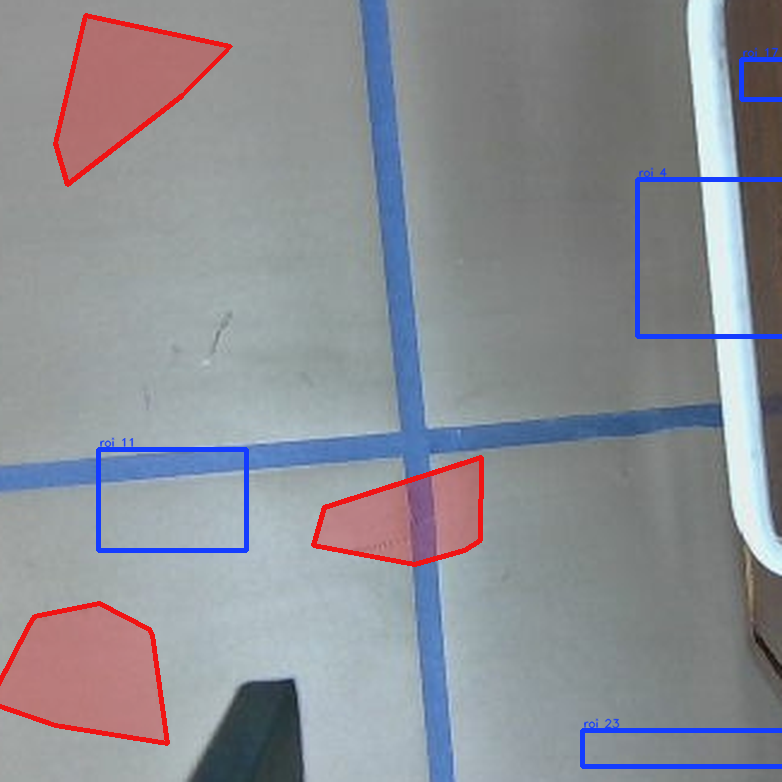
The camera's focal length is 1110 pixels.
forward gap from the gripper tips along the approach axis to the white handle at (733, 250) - 13.4 centimeters.
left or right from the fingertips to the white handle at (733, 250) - Right.
